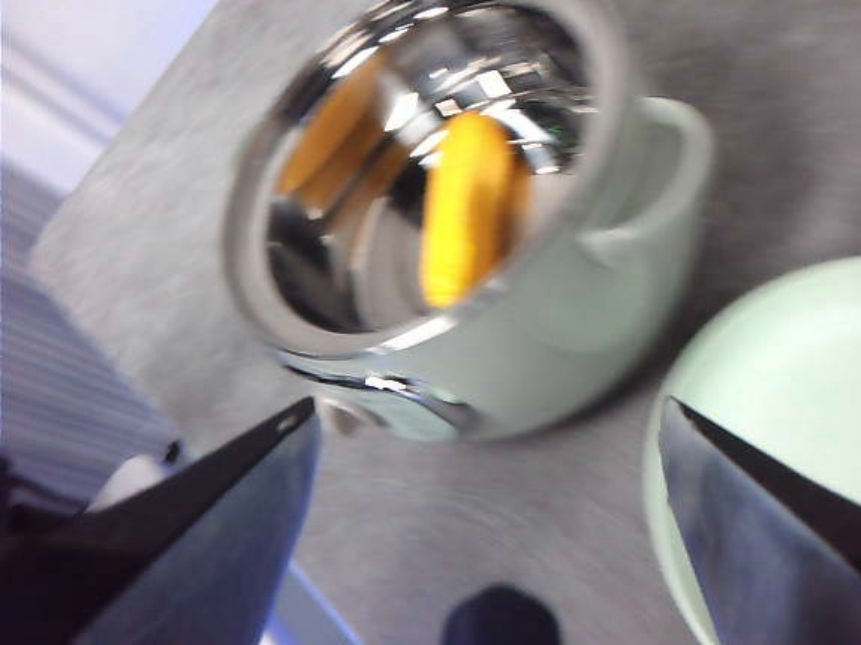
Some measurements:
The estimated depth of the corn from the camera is 369mm.
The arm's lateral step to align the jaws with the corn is 15mm to the left.
